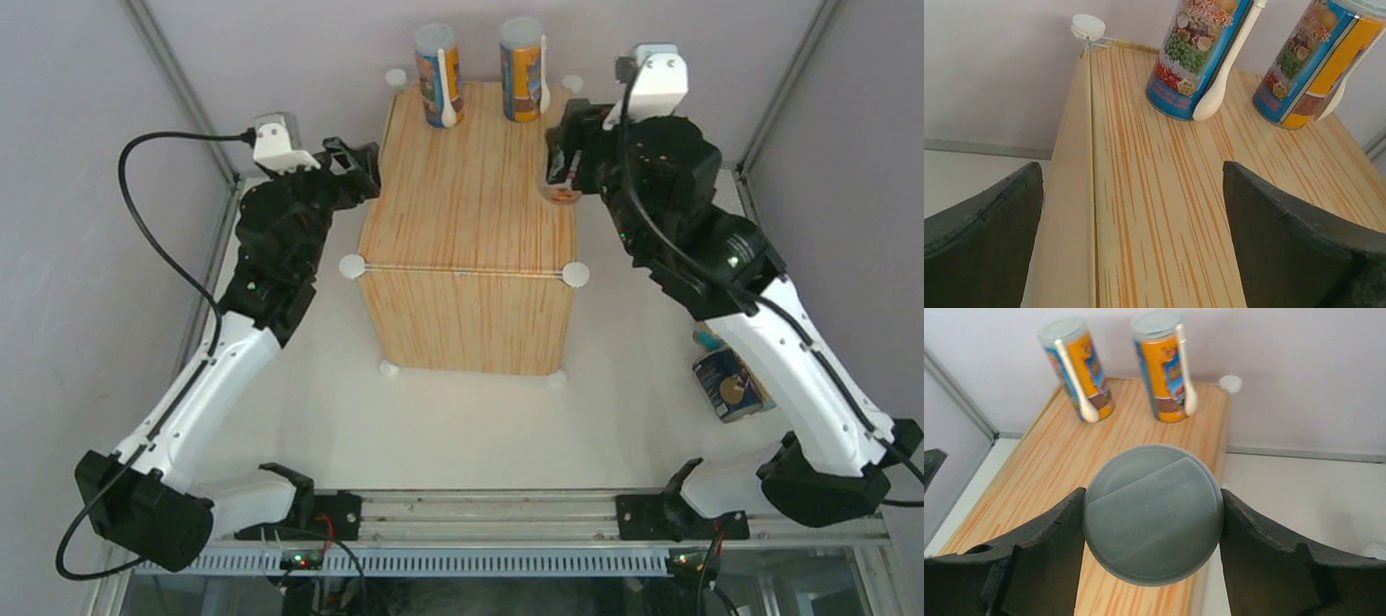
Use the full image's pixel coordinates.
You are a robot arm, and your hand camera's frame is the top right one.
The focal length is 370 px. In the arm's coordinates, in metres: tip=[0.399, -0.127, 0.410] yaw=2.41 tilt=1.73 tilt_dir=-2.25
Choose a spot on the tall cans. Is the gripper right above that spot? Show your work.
Tall cans: pixel (1208, 34)
Spot straight below the gripper: (1071, 293)
Error right in the picture ~ 0.065 m
Error up in the picture ~ 0.169 m
Picture right, in the arm's axes = (cos(yaw), sin(yaw)) = (cos(2.41), sin(2.41)) = (-0.744, 0.668)
Picture up, in the arm's axes = (-sin(yaw), cos(yaw)) = (-0.668, -0.744)
Move = error right * picture right + error up * picture up = 0.065 * (-0.744, 0.668) + 0.169 * (-0.668, -0.744) = (-0.161, -0.082) m
New position = tip + move = (0.399, -0.127) + (-0.161, -0.082) = (0.238, -0.209) m
Distance to move = sqrt((-0.161)**2 + (-0.082)**2) = 0.181 m
Lined up (within 0.02 m)? 0.181 >= 0.02, so no
